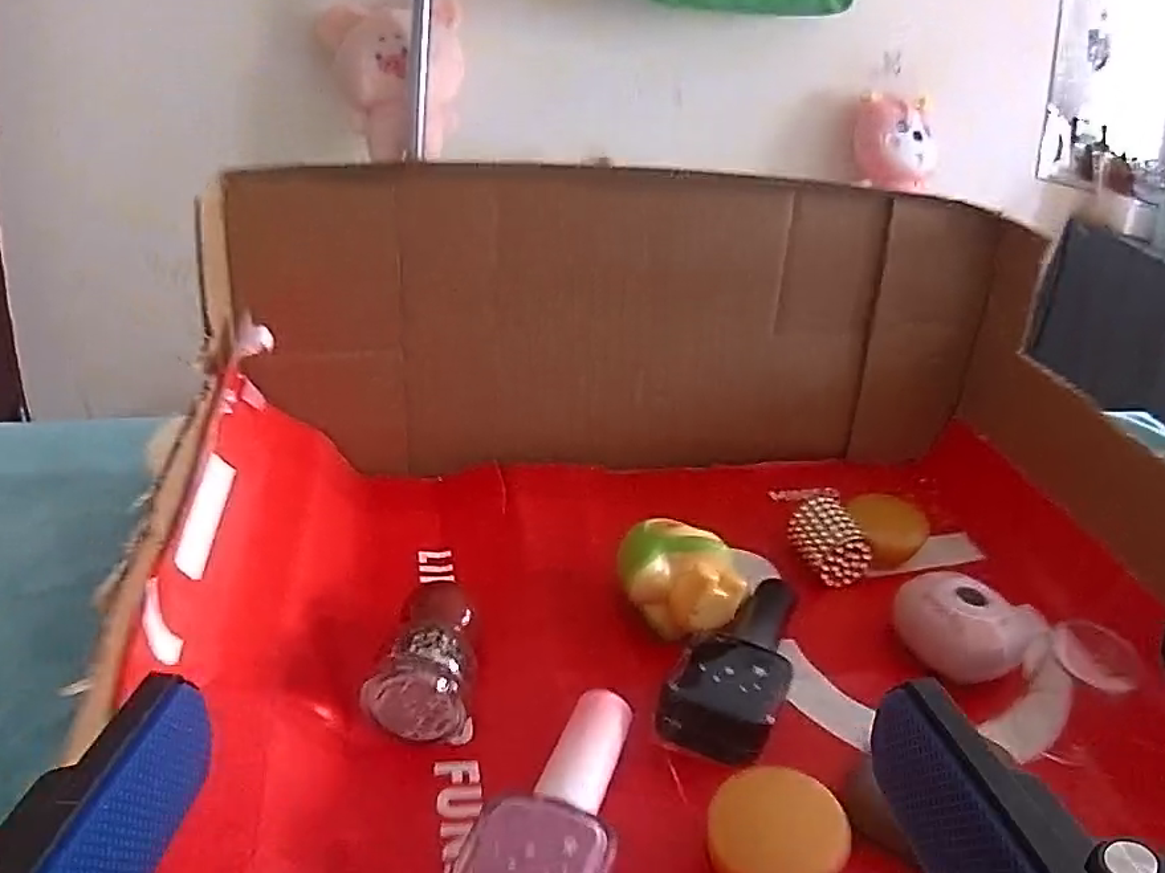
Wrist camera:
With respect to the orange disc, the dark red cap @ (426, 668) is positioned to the left in the frame.
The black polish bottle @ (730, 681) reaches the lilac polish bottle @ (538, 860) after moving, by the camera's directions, 5.5 centimetres left, 2.9 centimetres down and 5.1 centimetres back.
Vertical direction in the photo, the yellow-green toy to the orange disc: down.
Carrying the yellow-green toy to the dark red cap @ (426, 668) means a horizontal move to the left in the frame.
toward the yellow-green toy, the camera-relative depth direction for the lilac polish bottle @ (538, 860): farther
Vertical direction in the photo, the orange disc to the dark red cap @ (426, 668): up.
